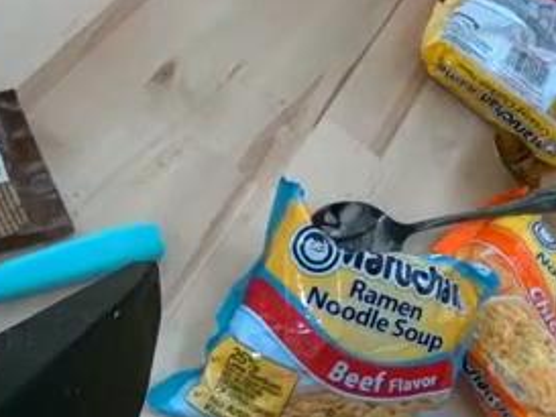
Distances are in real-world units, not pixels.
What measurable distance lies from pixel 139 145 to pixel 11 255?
0.082m

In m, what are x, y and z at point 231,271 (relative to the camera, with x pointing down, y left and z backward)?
(0.031, 0.023, -0.333)

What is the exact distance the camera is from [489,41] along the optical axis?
405mm

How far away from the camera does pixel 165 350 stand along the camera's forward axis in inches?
12.17

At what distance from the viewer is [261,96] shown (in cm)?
37.5

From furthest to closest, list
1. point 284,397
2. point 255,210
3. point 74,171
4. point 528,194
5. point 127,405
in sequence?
point 528,194 > point 255,210 > point 74,171 > point 284,397 > point 127,405

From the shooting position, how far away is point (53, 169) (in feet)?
1.042

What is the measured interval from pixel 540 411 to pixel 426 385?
78mm

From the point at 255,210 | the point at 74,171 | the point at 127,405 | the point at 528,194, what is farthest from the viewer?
the point at 528,194

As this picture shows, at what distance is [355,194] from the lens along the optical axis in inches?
14.81

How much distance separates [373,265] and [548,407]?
0.132 m

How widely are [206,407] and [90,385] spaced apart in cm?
21.4

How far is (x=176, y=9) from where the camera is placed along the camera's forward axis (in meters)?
0.373

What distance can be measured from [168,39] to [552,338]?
263 mm

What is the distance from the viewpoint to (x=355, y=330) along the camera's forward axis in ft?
0.926

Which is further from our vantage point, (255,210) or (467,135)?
(467,135)

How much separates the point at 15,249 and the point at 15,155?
45mm

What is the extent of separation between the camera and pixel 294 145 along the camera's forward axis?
372 mm

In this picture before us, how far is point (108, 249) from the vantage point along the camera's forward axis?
0.301m

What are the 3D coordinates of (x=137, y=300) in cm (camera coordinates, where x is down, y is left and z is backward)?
(1.3, 2.0, -9.7)

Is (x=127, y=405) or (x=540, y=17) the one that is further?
(x=540, y=17)

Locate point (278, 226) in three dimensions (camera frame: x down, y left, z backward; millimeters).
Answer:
(8, 0, -290)

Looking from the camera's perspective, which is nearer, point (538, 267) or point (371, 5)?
point (538, 267)
